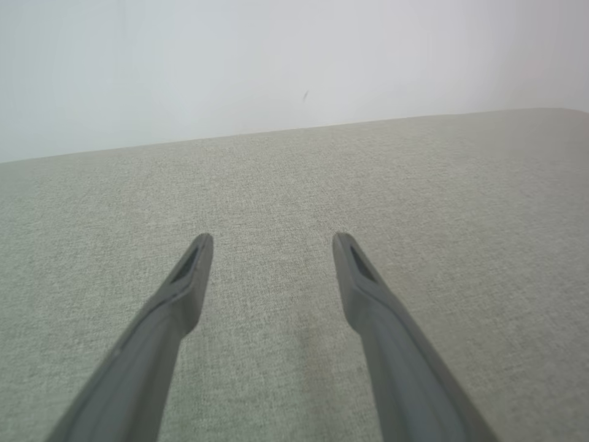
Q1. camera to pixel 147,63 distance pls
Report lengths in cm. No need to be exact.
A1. 46 centimeters.

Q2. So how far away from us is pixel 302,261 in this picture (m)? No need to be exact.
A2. 0.19 meters.

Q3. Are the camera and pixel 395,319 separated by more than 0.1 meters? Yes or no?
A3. No.

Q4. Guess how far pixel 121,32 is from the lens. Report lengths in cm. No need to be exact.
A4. 43 centimeters.

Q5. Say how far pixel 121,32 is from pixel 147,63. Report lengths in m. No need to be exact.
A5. 0.05 meters.

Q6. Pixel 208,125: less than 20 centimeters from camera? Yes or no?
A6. No.

